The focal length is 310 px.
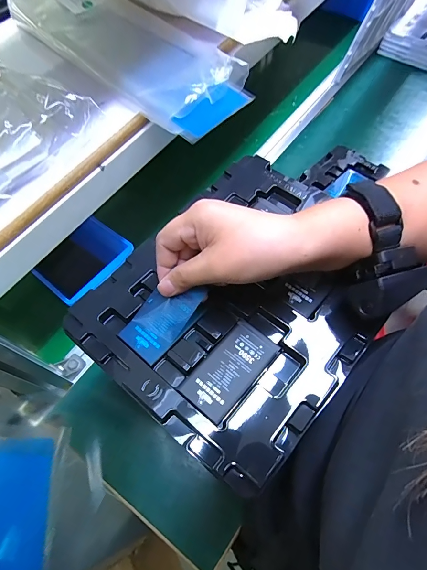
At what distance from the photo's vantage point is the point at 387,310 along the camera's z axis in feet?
0.771

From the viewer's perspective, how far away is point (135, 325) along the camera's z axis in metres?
0.276

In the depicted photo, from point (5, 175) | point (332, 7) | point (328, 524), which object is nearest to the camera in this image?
point (328, 524)

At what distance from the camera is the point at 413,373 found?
0.181 meters

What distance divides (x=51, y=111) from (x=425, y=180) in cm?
33.0

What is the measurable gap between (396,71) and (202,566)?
106.5cm

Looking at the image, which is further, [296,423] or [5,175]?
[5,175]

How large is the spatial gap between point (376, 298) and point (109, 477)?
15.27 inches

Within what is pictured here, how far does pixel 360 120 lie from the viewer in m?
0.736

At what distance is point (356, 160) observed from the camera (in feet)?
2.092

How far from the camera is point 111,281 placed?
0.965ft

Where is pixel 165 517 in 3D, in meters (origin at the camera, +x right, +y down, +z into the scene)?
(-0.062, 0.300, 0.363)

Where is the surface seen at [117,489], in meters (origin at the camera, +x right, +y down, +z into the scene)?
(-0.127, 0.271, 0.374)

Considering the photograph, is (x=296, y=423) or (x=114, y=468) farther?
(x=114, y=468)

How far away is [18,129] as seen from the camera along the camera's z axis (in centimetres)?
29.8

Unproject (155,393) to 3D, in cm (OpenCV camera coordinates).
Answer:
(-4.7, 8.9, 24.0)

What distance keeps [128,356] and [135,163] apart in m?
0.250

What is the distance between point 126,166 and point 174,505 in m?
0.437

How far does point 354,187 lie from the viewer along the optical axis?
0.867 feet

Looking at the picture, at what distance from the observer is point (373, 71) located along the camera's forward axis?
0.851 m

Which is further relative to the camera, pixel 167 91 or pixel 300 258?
pixel 167 91

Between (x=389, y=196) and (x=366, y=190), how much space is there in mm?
18

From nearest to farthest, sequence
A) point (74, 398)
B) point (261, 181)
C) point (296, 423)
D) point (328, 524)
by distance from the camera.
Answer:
point (328, 524), point (296, 423), point (261, 181), point (74, 398)
